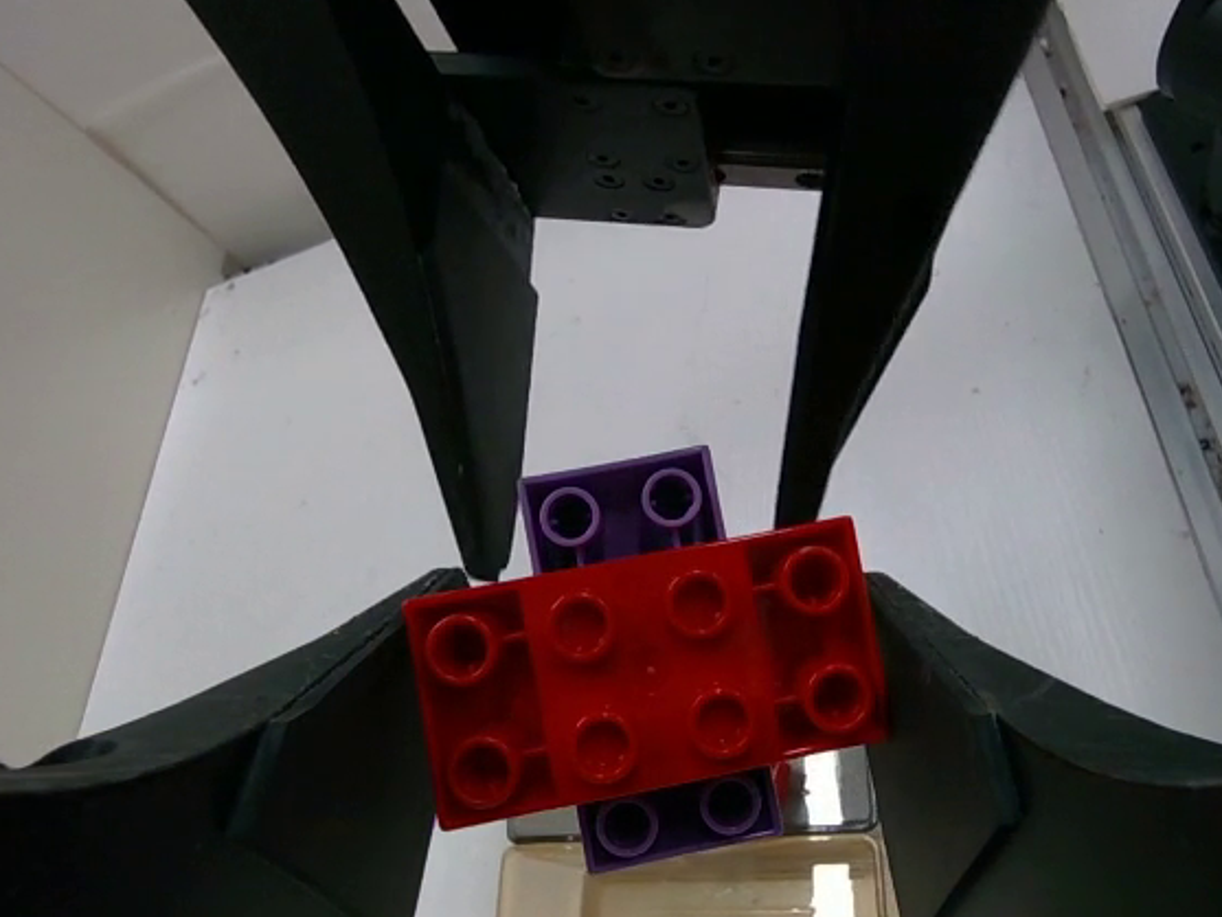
From this photo, how wide is the red lego at x=626, y=676? Answer in centimetres. Leave out the unit.
3.1
Estimate the camera's range to the purple lego at x=646, y=505. Answer in centimetres. Leave out the unit.
13.4
Please estimate the real-world length of the red lego at x=626, y=676, taking its longest visible dimension. Answer in centimetres. Leave out the unit.
6.2
